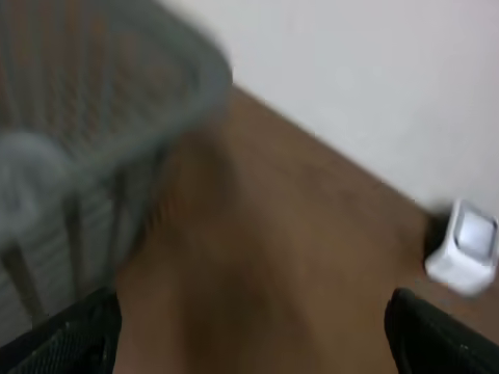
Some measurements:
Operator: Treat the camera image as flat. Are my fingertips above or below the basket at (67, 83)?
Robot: In the camera image, the fingertips are below the basket at (67, 83).
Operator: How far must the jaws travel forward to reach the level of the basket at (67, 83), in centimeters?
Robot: Still 29.4 centimeters.
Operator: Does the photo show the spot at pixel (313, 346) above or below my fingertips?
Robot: In the photo, the spot at pixel (313, 346) is below the fingertips.
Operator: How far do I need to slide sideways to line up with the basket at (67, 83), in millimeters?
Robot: 194 millimeters left, approximately.
